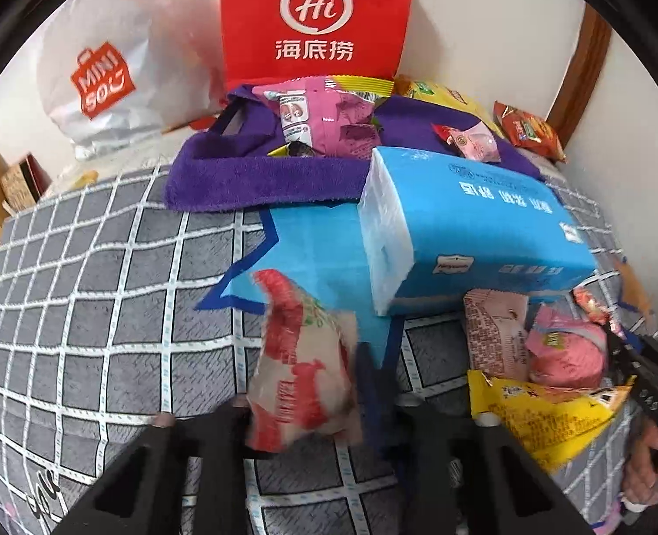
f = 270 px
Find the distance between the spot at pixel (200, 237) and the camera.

around 0.162 m

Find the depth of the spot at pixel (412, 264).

around 0.100 m

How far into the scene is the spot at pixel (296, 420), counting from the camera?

around 0.076 m

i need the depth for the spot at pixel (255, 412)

around 0.074 m

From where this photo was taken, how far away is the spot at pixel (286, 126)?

around 0.159 m

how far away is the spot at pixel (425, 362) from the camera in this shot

around 0.127 m

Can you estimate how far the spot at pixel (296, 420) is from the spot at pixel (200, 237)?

around 0.134 m

